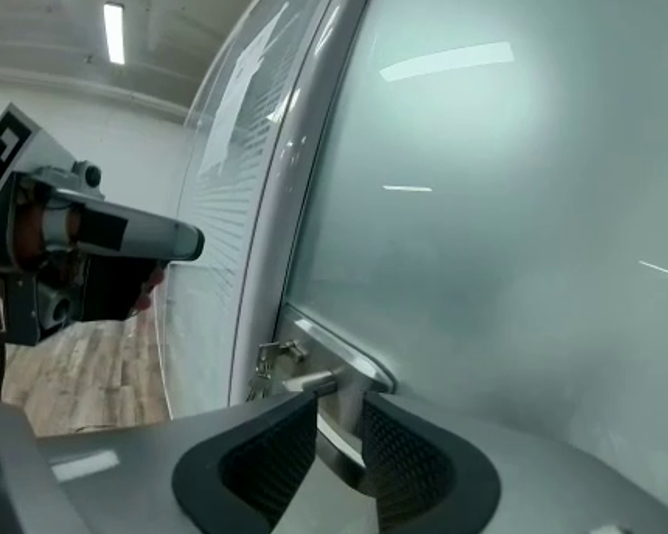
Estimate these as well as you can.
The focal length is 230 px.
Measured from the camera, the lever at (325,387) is 7.3 inches away.
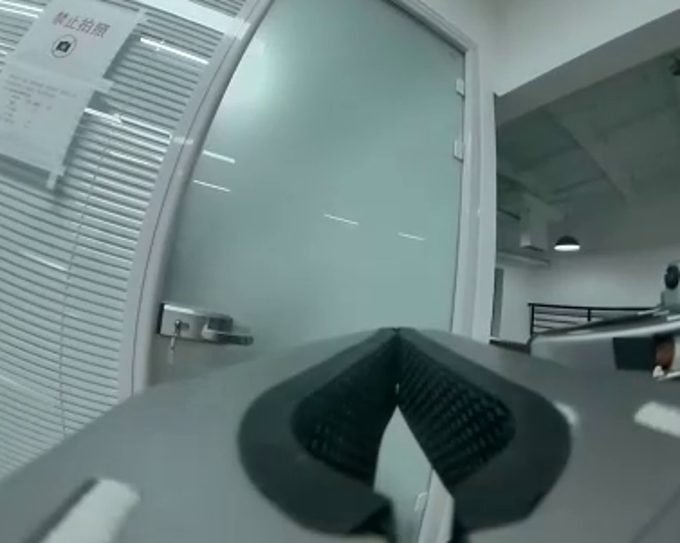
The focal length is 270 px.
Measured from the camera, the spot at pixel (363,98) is 28.7 inches away.
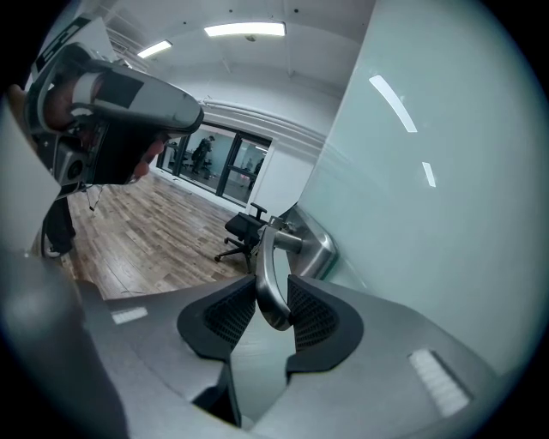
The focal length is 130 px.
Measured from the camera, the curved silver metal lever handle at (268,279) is 3.7 inches away.
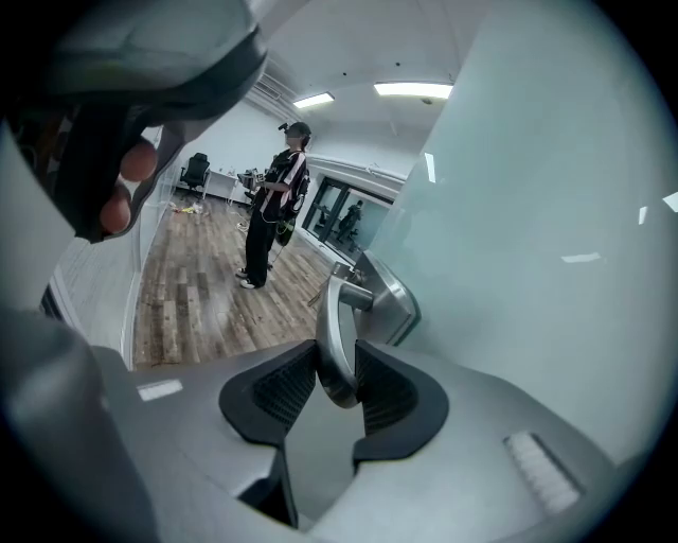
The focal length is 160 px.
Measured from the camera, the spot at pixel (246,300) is 53.7 inches away.
